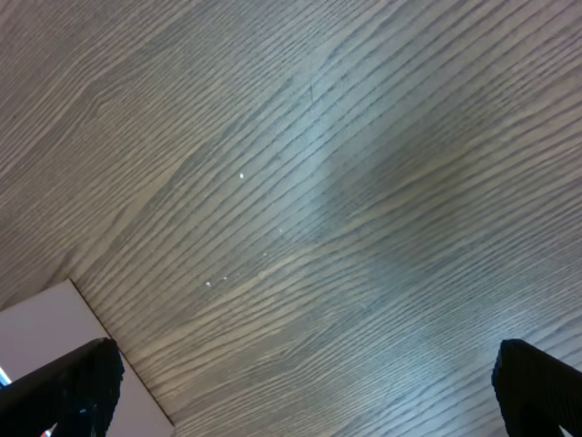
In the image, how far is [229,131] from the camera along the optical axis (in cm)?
33.3

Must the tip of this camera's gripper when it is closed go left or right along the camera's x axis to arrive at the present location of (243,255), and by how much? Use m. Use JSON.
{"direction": "left", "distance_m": 0.045}

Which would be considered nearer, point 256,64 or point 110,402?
point 110,402

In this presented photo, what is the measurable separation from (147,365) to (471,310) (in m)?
0.313

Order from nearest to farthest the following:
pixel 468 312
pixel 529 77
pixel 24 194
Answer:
pixel 529 77 < pixel 468 312 < pixel 24 194

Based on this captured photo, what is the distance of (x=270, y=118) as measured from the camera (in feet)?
1.064

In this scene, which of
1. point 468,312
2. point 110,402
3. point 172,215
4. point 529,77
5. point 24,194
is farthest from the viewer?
point 24,194

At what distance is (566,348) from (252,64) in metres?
0.347

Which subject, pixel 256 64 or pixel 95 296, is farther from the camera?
pixel 95 296

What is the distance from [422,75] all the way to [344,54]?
6.2cm

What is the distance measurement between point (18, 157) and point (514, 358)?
1.428 feet

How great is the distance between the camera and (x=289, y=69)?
31.3 cm

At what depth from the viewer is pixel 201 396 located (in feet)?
1.292

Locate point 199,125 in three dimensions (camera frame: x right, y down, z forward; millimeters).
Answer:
(-78, -79, 337)

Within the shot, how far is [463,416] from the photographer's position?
0.345 meters

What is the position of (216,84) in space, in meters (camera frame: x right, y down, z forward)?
(-0.062, -0.111, 0.327)

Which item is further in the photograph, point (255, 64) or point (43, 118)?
point (43, 118)

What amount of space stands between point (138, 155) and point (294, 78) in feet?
0.507

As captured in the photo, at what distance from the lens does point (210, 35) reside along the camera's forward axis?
12.59 inches

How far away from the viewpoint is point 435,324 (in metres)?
0.332

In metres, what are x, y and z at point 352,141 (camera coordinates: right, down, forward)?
(0.049, -0.062, 0.315)

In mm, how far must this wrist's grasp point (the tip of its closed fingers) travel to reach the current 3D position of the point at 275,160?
250

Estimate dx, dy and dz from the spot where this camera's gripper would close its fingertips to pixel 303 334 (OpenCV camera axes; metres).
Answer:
(0.009, 0.071, 0.263)

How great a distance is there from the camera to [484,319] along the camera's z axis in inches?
12.74

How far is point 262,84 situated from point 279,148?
0.175 feet

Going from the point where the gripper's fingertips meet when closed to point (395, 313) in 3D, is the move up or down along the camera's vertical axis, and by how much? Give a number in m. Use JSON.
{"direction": "down", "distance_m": 0.048}

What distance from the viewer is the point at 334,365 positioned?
1.178ft
